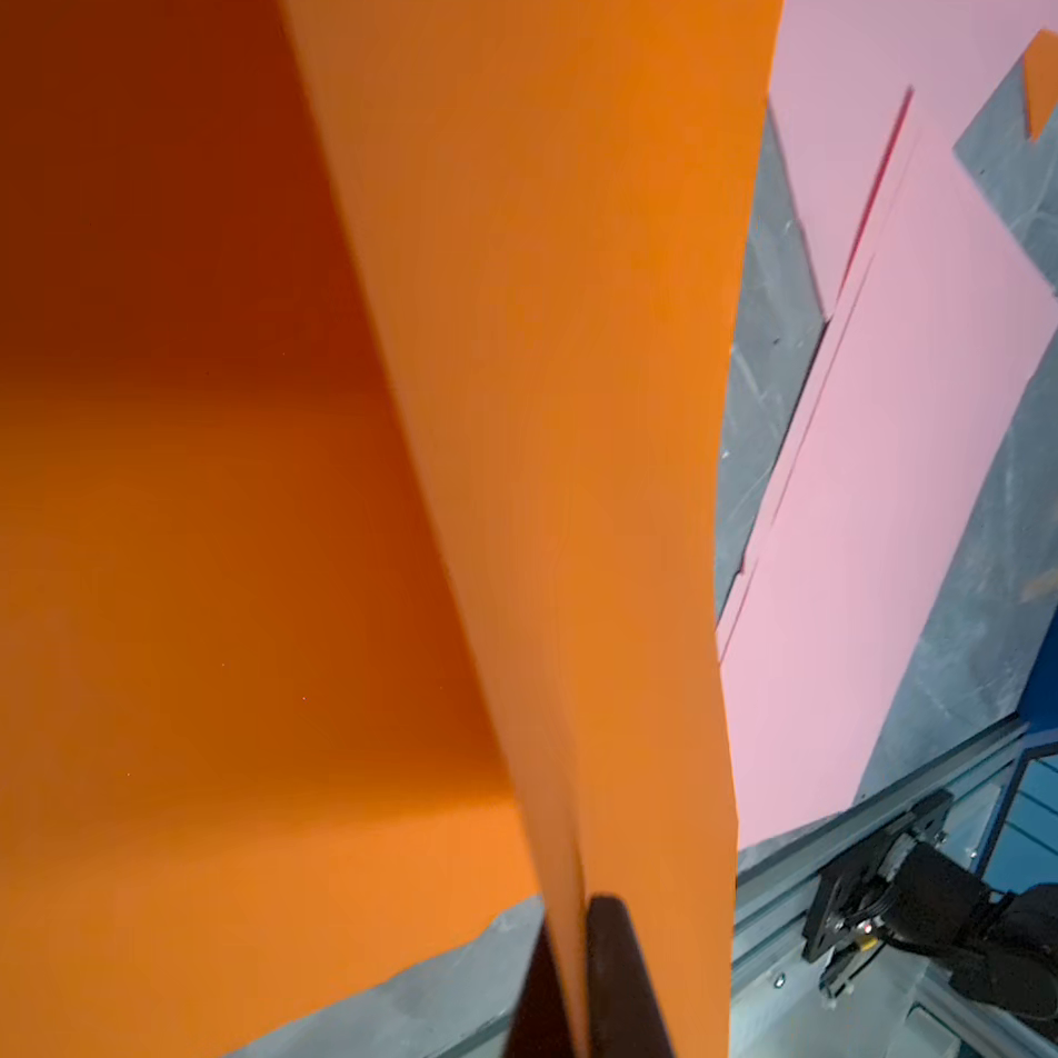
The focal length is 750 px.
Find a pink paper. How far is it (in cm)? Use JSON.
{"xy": [942, 325], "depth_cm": 32.5}
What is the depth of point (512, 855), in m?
0.241
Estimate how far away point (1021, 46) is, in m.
0.294
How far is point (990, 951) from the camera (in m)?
0.449
